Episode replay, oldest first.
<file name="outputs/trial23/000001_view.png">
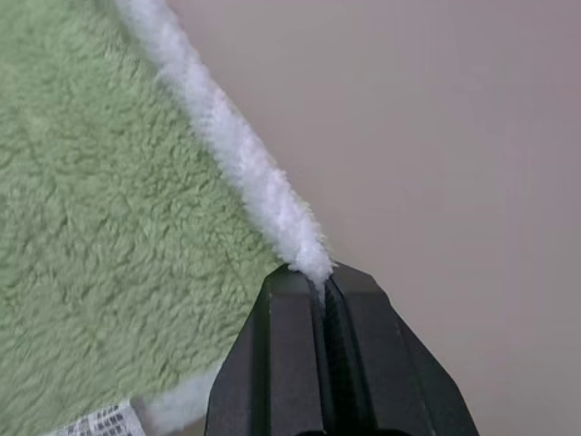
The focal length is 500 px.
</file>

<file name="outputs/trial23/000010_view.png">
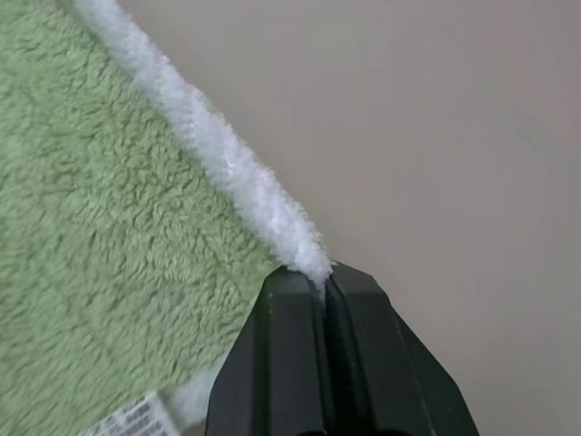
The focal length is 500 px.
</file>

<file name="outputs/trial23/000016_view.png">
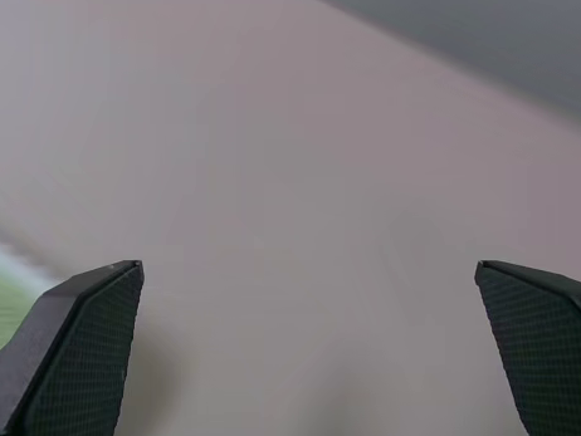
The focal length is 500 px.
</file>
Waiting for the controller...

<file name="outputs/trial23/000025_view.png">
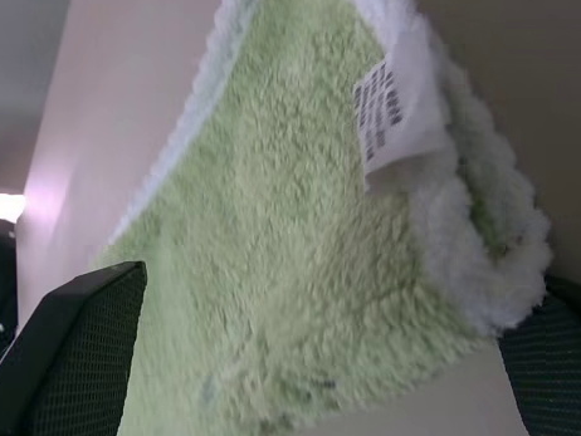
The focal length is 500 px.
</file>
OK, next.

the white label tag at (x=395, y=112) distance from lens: 8.5 centimetres
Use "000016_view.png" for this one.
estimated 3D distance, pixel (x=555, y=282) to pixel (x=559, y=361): 1.3 centimetres
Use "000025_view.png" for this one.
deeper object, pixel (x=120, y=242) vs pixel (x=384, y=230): pixel (x=120, y=242)
